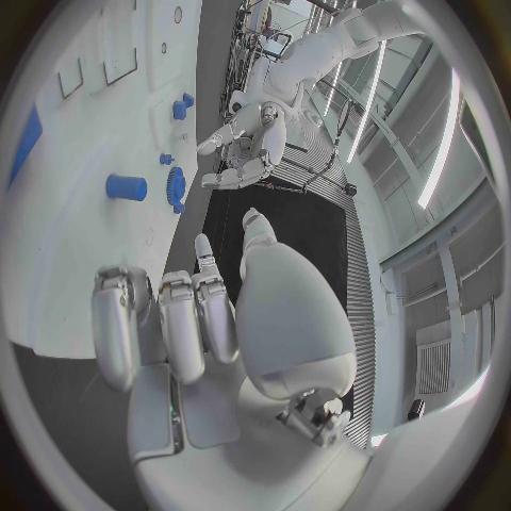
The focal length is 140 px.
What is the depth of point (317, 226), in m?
1.249
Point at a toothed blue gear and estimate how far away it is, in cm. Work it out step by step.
Position in the image: (176, 183)
Edge pixels: (176, 167), (176, 212)
Span in pixels = 212 - 167 = 45 px
True span ≈ 7.5 cm
Depth = focal length * true span / span in pixels = 140 * 7.5 / 45 = 23.3 cm
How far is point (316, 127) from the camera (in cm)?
219.1
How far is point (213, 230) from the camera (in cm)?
98.4
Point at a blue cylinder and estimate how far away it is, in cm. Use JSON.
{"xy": [135, 188], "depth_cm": 8.6}
